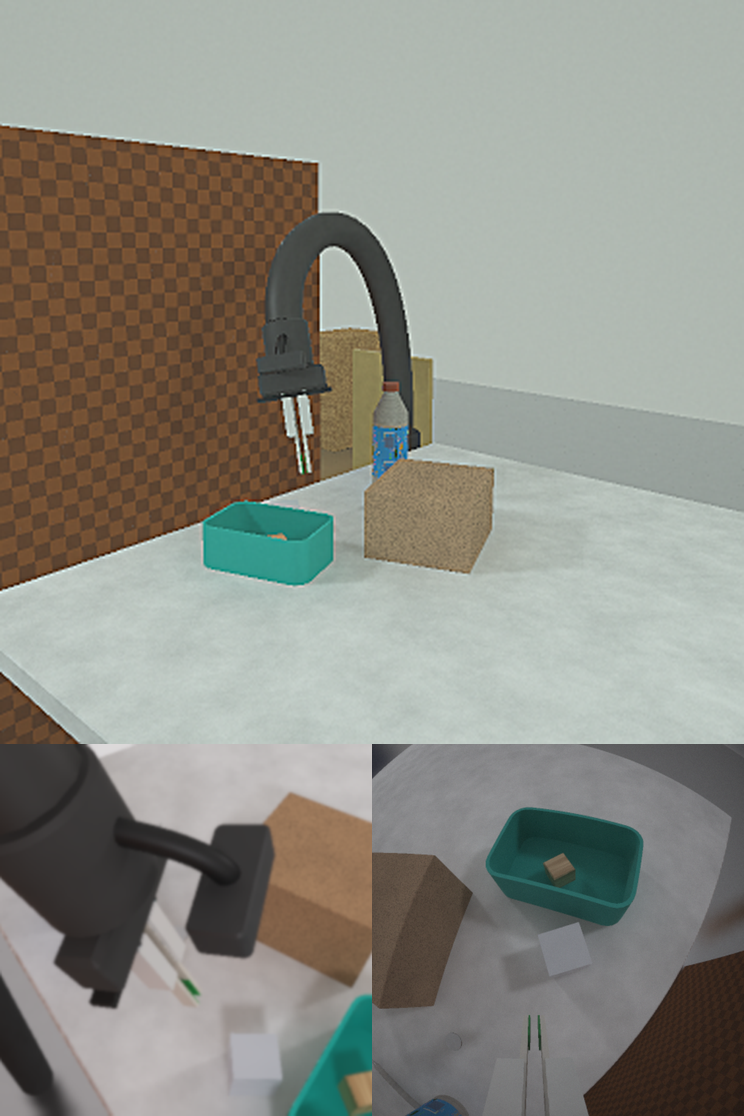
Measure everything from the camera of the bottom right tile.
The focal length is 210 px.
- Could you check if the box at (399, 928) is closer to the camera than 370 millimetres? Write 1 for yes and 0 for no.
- 1
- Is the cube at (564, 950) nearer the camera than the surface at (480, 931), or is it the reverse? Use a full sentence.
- Between the surface at (480, 931) and the cube at (564, 950), the nearer to the camera turns out to be the cube at (564, 950).
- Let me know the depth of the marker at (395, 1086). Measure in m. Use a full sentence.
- Seen from the camera, the marker at (395, 1086) lies at a depth of 0.181 metres.
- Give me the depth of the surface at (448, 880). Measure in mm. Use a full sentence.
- The distance from the camera to the surface at (448, 880) is 203 millimetres.
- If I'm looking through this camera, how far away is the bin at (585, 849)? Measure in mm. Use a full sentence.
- In this image, the depth of the bin at (585, 849) is roughly 263 millimetres.
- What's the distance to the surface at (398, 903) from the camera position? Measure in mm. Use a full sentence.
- The distance between the lens and the surface at (398, 903) is 159 millimetres.
